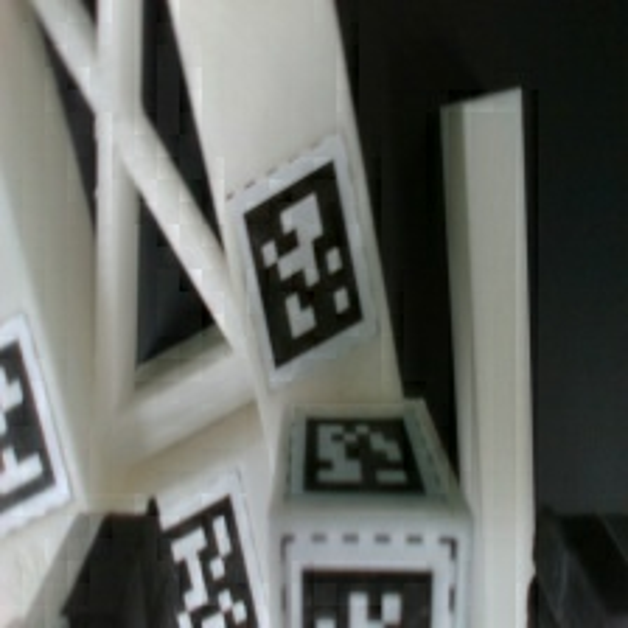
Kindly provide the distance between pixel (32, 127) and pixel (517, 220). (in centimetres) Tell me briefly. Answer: The real-world distance between pixel (32, 127) and pixel (517, 220) is approximately 14.9 centimeters.
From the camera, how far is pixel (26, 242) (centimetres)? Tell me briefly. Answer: Seen from the camera, pixel (26, 242) lies at a depth of 9.0 centimeters.
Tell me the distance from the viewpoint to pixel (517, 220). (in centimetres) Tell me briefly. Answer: In this image, the depth of pixel (517, 220) is roughly 16.1 centimeters.
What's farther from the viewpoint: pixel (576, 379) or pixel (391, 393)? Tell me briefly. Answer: Seen from the camera, of pixel (576, 379) and pixel (391, 393) the further one is pixel (576, 379).
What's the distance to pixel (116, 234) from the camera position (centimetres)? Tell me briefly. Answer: The range from the camera to pixel (116, 234) is 9.7 centimeters.
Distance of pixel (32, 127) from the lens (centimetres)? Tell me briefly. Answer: Pixel (32, 127) appears at a camera distance of 9.3 centimeters.
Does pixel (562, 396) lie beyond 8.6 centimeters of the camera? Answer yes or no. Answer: yes
